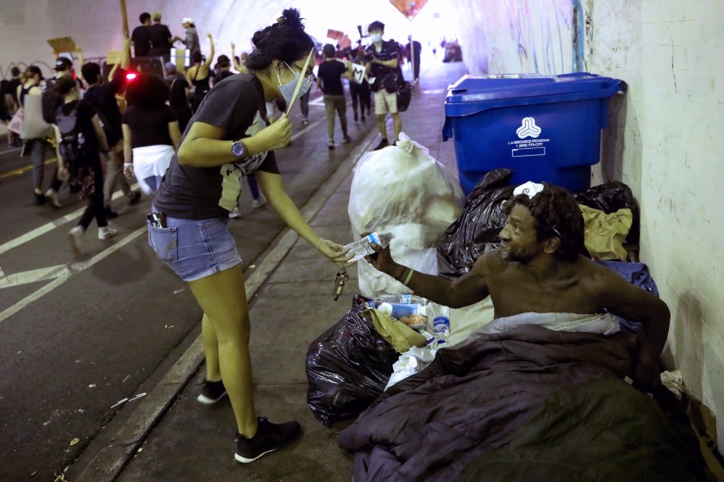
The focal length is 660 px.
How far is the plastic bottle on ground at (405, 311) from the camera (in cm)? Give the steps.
Endpoints: (377, 309), (426, 311)
Physical size: about 27.4 cm
Size in the image = sqrt((426 - 377)^2 + (311 - 309)^2) = 49 px
Depth = focal length * physical size / size in the image = 660 * 27.4 / 49 = 369.1 cm
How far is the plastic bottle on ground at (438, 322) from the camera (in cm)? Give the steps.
Endpoints: (439, 304), (438, 342)
Physical size: about 20.9 cm
Size in the image = sqrt((439 - 438)^2 + (342 - 304)^2) = 38 px
Depth = focal length * physical size / size in the image = 660 * 20.9 / 38 = 363.0 cm
